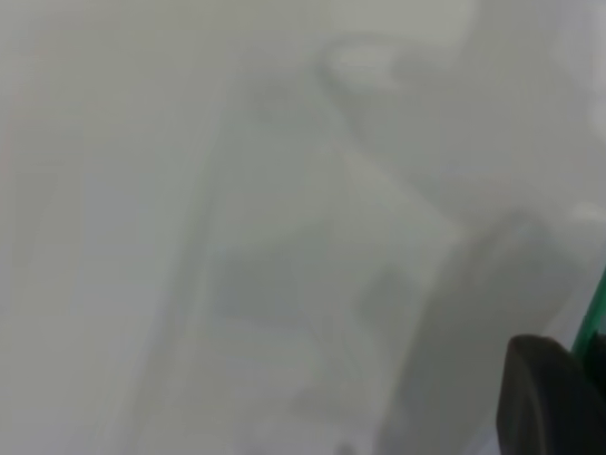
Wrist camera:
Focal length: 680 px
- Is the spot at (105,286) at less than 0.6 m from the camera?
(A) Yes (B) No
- A
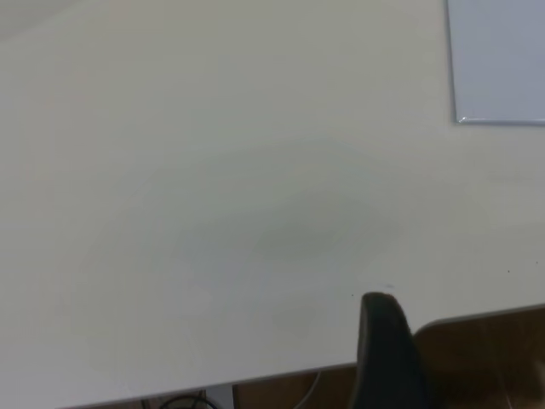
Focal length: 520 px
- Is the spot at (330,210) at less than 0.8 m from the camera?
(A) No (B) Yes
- B
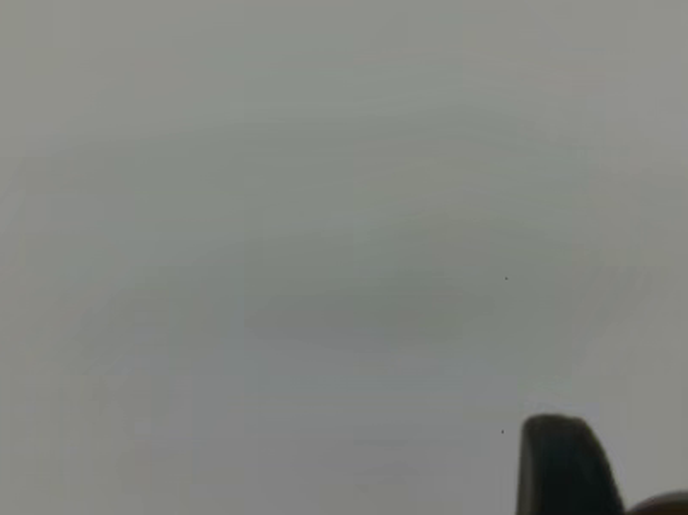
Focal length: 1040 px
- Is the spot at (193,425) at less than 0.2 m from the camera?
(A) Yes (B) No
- B
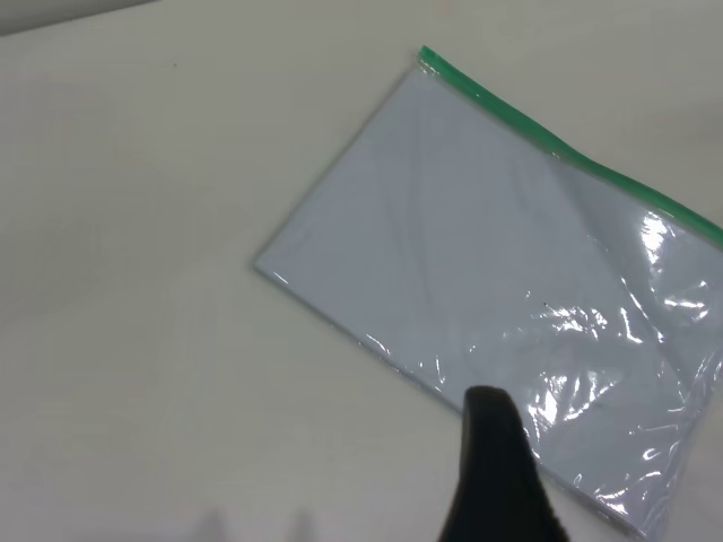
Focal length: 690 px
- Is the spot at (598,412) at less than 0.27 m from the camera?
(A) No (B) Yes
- A
